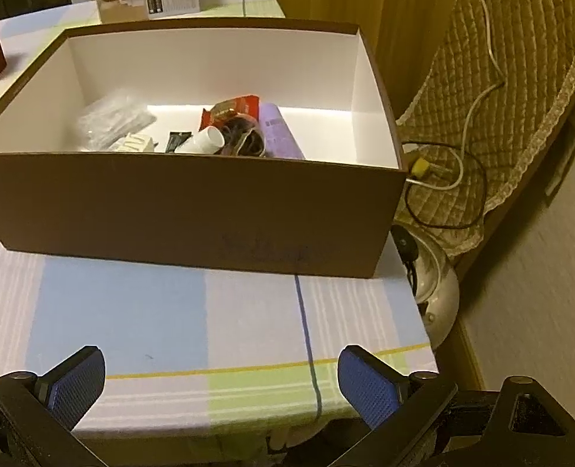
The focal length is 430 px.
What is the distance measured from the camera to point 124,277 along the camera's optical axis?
34.9 cm

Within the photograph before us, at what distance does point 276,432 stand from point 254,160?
0.194 m

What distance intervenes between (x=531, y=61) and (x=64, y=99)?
73.2cm

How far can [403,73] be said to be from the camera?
1.077 meters

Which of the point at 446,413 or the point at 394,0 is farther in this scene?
the point at 394,0

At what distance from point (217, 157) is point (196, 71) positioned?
0.254m

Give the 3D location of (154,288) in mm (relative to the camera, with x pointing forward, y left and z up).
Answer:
(345, 107, -45)

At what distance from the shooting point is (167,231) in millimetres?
327

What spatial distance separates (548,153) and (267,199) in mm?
665

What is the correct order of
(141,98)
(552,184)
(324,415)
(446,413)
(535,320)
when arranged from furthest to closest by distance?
(535,320) → (552,184) → (141,98) → (324,415) → (446,413)

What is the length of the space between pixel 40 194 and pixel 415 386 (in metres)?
0.305

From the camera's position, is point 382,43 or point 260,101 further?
point 382,43

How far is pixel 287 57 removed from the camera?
464mm

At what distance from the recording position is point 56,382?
89 mm

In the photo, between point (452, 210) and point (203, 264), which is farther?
point (452, 210)

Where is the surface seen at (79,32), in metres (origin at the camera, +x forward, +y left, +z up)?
(0.434, 0.233, 0.240)

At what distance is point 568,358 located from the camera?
71.5 cm

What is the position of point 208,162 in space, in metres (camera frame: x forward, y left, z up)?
(0.276, 0.050, 0.046)

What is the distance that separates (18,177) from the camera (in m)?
0.285

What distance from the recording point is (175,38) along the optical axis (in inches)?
17.52

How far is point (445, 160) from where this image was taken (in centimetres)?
89.9

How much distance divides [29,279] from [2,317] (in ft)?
0.144

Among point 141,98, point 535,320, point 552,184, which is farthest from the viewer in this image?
point 535,320
